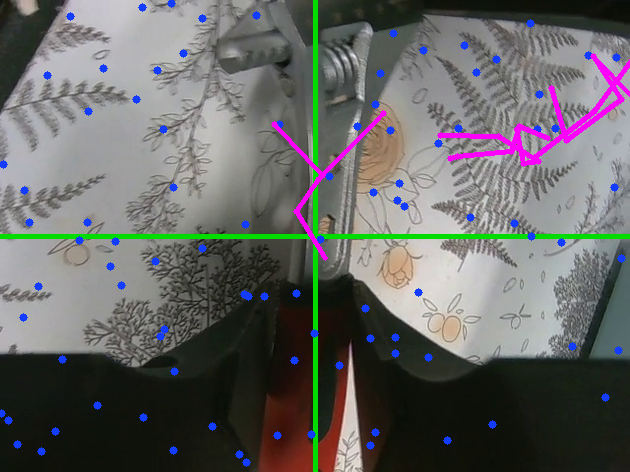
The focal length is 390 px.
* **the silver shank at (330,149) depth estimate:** 0.115 m.
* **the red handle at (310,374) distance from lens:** 0.121 m.
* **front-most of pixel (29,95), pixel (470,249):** Pixel (29,95).
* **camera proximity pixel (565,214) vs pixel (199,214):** Pixel (199,214).
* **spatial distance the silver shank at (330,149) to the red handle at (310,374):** 0.070 m.
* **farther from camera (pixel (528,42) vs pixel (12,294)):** Pixel (528,42).
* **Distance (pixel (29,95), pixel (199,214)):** 0.064 m.
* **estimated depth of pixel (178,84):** 0.137 m.
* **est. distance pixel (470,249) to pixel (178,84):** 0.147 m.
